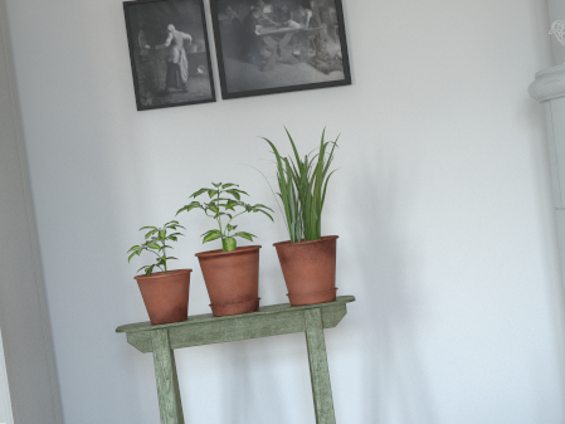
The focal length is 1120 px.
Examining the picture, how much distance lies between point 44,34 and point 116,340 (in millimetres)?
989

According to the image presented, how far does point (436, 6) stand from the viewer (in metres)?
3.59

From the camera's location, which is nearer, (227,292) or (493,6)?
(227,292)

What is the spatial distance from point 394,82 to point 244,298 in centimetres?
96

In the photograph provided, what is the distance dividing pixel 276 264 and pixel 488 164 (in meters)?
0.76

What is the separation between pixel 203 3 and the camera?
140 inches

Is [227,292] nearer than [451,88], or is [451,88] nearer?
[227,292]

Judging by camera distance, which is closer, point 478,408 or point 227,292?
point 227,292

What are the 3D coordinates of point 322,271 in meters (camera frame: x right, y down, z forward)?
(0.11, 0.16, 3.07)

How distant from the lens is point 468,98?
142 inches

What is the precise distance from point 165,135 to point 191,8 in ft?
1.34

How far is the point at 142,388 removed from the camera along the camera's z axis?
141 inches

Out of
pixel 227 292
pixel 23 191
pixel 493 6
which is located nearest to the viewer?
pixel 227 292

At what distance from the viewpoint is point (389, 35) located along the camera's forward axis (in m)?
3.59

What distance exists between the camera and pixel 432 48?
3.59 meters

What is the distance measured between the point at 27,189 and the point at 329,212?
0.94 m

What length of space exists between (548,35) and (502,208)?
1.90ft

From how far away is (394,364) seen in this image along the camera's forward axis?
361 cm

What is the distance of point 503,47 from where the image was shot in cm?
360

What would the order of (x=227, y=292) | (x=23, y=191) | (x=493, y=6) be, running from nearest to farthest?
1. (x=227, y=292)
2. (x=23, y=191)
3. (x=493, y=6)

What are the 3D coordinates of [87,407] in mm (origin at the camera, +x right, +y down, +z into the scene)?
(-621, 623, 3582)

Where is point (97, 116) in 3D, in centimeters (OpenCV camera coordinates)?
(-58, -30, 357)

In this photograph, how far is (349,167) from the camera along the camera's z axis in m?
3.59
